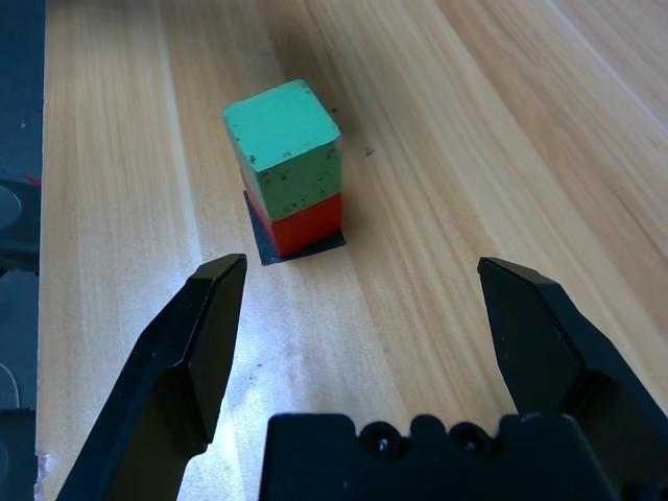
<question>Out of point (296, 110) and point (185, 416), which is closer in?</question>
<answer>Point (185, 416).</answer>
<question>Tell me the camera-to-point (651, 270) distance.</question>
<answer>Around 8 inches.</answer>
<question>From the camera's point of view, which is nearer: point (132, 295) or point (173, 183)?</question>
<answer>Point (132, 295).</answer>
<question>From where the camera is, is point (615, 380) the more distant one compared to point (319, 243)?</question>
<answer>No.</answer>
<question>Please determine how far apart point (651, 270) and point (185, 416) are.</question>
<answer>Around 9 inches.</answer>
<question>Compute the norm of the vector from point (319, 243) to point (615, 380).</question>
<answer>Around 7 inches.</answer>
